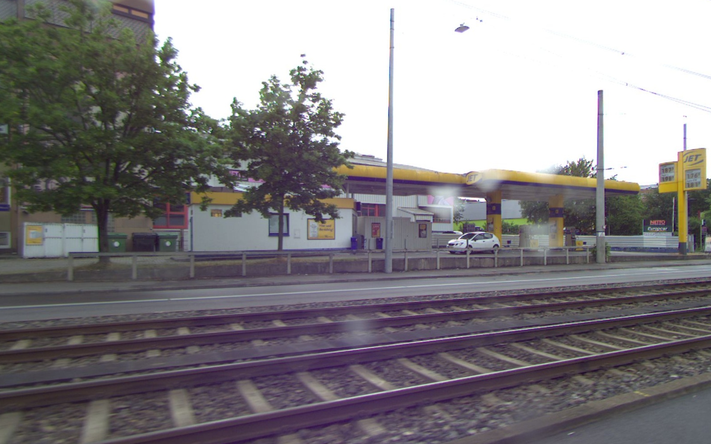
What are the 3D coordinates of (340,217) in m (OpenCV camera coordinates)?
(-0.89, -0.25, 27.38)

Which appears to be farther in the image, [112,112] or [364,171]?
[364,171]

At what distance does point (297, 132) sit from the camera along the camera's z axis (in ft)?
62.2

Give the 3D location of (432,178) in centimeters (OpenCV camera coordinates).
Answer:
(502, -276, 2885)

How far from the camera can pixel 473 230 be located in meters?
29.2

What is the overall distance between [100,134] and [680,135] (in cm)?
5685

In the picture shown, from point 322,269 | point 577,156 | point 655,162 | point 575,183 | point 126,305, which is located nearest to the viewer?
point 126,305

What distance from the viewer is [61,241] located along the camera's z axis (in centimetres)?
2490

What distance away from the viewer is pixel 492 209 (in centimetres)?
3269

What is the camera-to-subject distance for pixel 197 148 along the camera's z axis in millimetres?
16575

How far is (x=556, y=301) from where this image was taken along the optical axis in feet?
31.6

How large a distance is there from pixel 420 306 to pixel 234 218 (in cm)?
1691

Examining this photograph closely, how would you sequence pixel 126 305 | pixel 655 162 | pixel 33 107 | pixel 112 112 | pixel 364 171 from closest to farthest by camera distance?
pixel 126 305
pixel 33 107
pixel 112 112
pixel 364 171
pixel 655 162

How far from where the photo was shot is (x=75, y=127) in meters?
16.2

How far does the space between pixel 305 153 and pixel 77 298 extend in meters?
9.23

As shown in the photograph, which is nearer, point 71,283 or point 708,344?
point 708,344

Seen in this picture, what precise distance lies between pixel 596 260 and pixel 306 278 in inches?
798

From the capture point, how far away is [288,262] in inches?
752

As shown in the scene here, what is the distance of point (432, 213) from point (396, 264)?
37.7 metres

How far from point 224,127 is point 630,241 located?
40.9 meters

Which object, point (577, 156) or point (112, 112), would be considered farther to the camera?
point (577, 156)

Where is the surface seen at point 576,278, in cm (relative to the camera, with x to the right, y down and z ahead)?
(837, 205, 1644)

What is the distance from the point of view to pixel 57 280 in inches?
577
